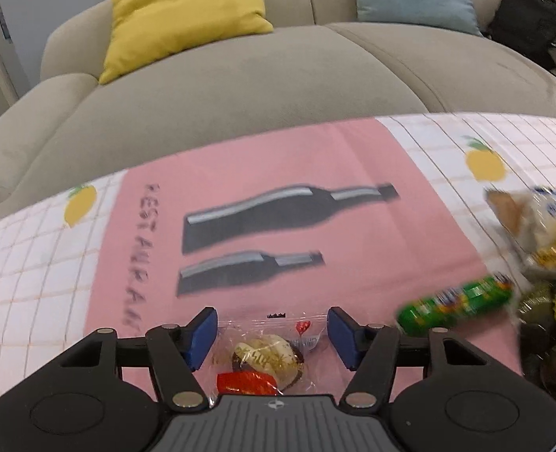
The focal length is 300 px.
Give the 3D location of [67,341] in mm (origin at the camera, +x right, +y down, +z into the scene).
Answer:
(-158, 83, 166)

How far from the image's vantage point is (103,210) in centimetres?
25.9

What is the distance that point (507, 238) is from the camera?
0.181 metres

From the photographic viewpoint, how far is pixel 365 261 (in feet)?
0.611

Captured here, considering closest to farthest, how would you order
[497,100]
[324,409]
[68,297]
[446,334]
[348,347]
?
[324,409] < [446,334] < [348,347] < [68,297] < [497,100]

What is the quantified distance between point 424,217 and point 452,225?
2.4 centimetres

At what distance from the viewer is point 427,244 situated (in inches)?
7.43

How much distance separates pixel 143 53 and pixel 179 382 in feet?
2.428

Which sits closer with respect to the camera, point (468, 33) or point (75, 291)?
point (75, 291)

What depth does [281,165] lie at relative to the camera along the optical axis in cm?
26.4

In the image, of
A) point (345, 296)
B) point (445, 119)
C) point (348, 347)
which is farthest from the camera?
point (445, 119)

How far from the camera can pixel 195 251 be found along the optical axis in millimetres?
209

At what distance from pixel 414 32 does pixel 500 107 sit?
410 mm

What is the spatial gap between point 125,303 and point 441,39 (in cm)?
82.8

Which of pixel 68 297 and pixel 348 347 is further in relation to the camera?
pixel 68 297

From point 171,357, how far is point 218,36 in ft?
2.311

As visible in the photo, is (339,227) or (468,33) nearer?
(339,227)

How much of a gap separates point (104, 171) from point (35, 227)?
0.371 ft

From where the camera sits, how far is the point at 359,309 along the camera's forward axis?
16.4 cm

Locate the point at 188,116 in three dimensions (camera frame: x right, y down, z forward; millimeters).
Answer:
(-117, -145, 358)

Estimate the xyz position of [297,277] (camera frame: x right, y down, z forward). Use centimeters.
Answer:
(1.2, 3.3, 18.5)

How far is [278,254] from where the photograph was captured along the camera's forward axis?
198 millimetres

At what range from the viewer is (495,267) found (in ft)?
0.550
